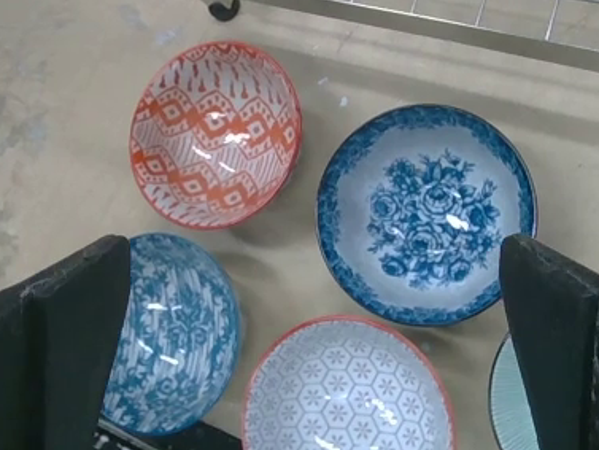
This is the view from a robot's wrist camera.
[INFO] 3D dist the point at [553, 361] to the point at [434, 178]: 26.3 centimetres
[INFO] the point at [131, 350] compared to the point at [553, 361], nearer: the point at [553, 361]
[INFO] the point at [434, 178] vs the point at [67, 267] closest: the point at [67, 267]
